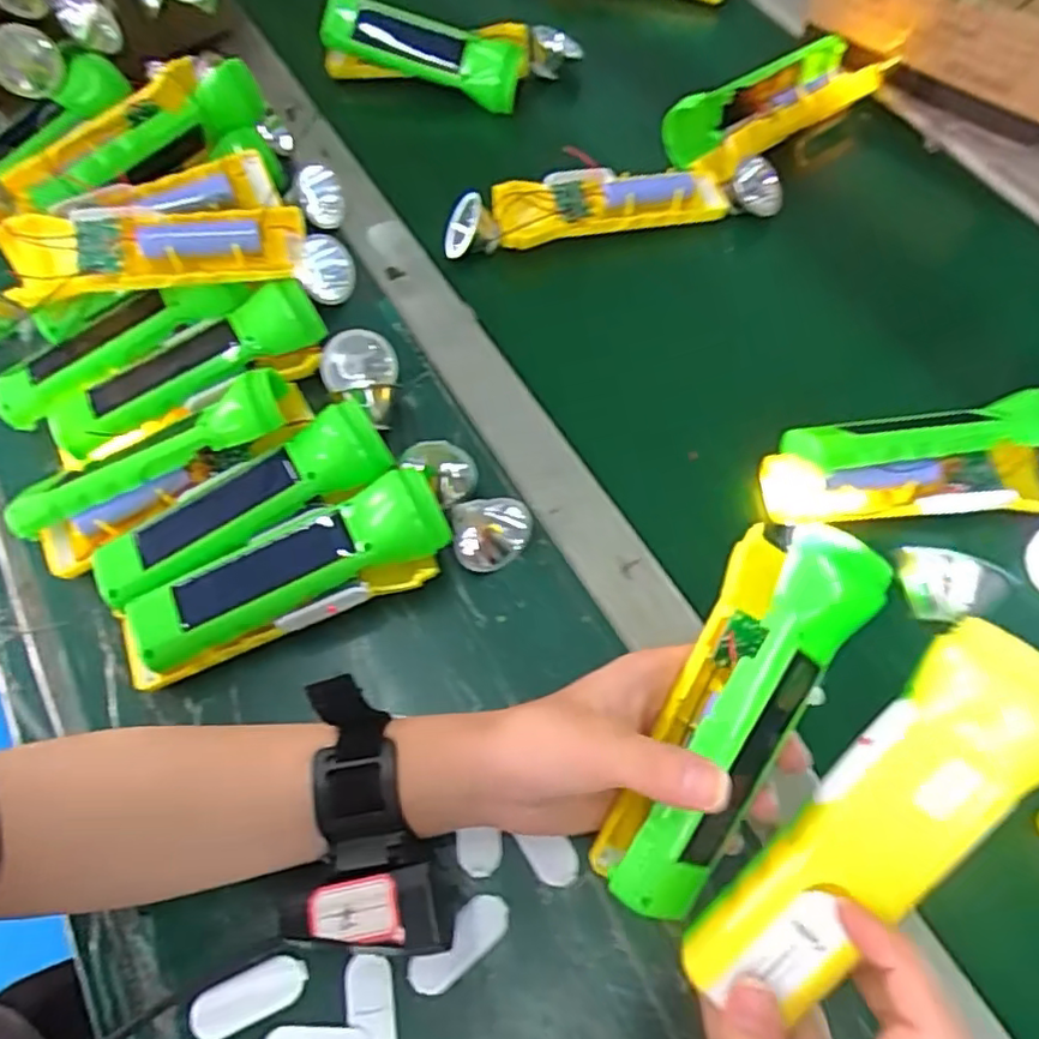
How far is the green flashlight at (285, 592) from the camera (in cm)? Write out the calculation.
Edges: (128, 665), (443, 511)
Physical span ≈ 18.4 cm
Span in pixels = √((443 − 128)² + (665 − 511)²) = 351 px
Focal length ≈ 730 px
Distance from the camera = focal length × physical span / span in pixels = 730 × 18.4 / 351 = 38.3 cm
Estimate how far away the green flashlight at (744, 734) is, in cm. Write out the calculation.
Edges: (841, 530), (612, 895)
Physical span ≈ 17.5 cm
Span in pixels = √((841 − 612)² + (895 − 530)²) = 431 px
Distance from the camera = focal length × physical span / span in pixels = 730 × 17.5 / 431 = 29.6 cm
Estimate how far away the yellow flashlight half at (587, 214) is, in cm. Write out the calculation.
Edges: (444, 234), (725, 192)
Physical span ≈ 19.9 cm
Span in pixels = √((725 − 444)² + (234 − 192)²) = 284 px
Distance from the camera = focal length × physical span / span in pixels = 730 × 19.9 / 284 = 51.2 cm
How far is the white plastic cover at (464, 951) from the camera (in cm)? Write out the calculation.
Edges: (414, 991), (504, 901)
Physical span ≈ 5.7 cm
Span in pixels = √((504 − 414)² + (991 − 901)²) = 127 px
Distance from the camera = focal length × physical span / span in pixels = 730 × 5.7 / 127 = 32.8 cm
